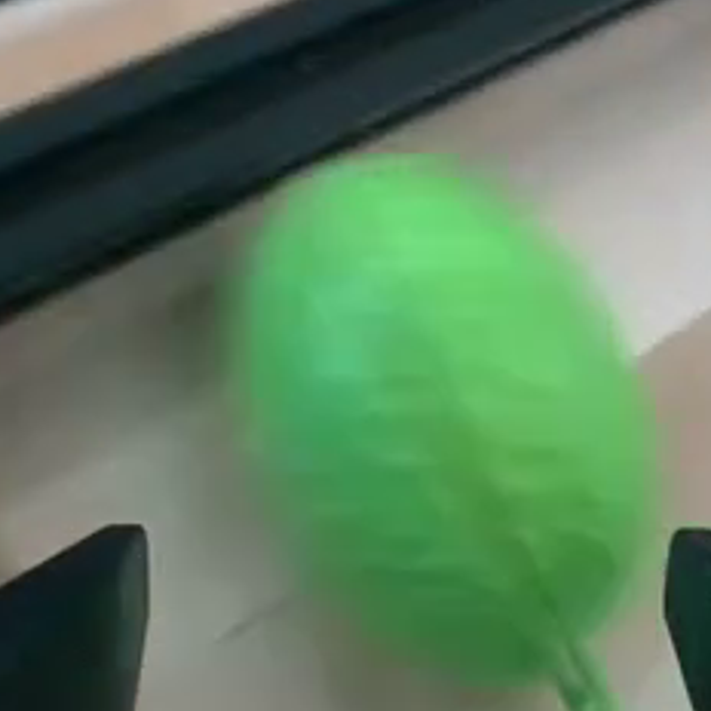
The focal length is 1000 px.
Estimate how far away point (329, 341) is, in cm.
11.1
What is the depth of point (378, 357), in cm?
10.9
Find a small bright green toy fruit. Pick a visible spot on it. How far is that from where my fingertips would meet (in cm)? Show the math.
Where the fingertips would meet: pixel (412, 569), depth ~ 11.0 cm
Small bright green toy fruit: pixel (442, 418), depth ~ 10.8 cm
Ahead = object depth - fingertip depth = 10.8 - 11.0 = -0.2 cm
Right of the fingertips ~ 0.3 cm
Down from the fingertips ~ -1.7 cm
Straight-line distance = sqrt(ahead**2 + right**2 + down**2) = sqrt((-0.2)**2 + 0.3**2 + (-1.7)**2) = 1.7 cm
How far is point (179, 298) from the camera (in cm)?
14.5
